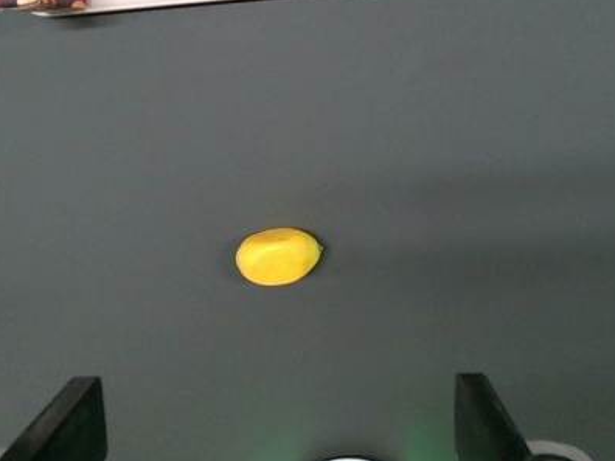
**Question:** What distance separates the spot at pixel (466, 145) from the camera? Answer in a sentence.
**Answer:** In camera coordinates, the spot at pixel (466, 145) has a depth of 0.575m.

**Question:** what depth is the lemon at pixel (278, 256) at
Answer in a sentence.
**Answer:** The camera is separated from the lemon at pixel (278, 256) by 0.591m.

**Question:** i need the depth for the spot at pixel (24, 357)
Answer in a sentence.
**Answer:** The spot at pixel (24, 357) has a depth from the camera of 0.700m.

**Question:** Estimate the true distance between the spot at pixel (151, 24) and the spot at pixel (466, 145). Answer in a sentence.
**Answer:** A straight line from the spot at pixel (151, 24) to the spot at pixel (466, 145) would be 0.321m long.

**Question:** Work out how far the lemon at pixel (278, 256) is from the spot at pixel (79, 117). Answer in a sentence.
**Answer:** The Euclidean distance from the lemon at pixel (278, 256) to the spot at pixel (79, 117) measures 0.240m.

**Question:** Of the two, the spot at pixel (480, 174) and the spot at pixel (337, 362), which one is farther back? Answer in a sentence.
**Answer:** Of the spot at pixel (480, 174) and the spot at pixel (337, 362), the more remote from the camera is the spot at pixel (337, 362).

